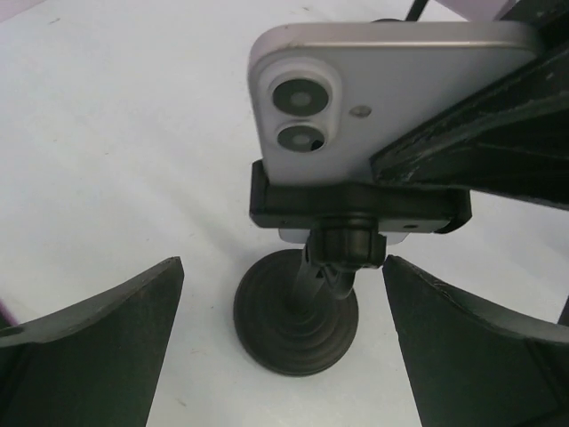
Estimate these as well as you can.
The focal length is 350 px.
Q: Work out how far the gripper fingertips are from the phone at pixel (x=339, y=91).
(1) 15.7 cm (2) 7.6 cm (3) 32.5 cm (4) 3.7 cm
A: 2
